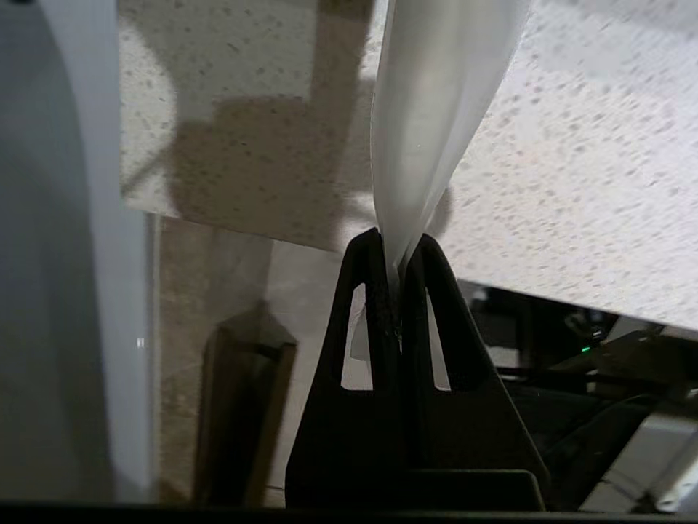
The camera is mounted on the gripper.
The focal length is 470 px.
Question: Distance from camera: which is greater, the spot at pixel (482, 255) or the spot at pixel (245, 33)?
Answer: The spot at pixel (482, 255)

Question: How far away does the spot at pixel (281, 260) sit from the point where this was shot in inches?
Answer: 47.1 in

Question: please estimate depth for the spot at pixel (495, 186)
(in inches)
Answer: 9.6 in

Question: Depth to the spot at pixel (145, 478), please. (in inches)
Answer: 27.2 in

Question: Work out whether the spot at pixel (246, 38) or the spot at pixel (672, 422) is the more distant one.
Answer: The spot at pixel (672, 422)

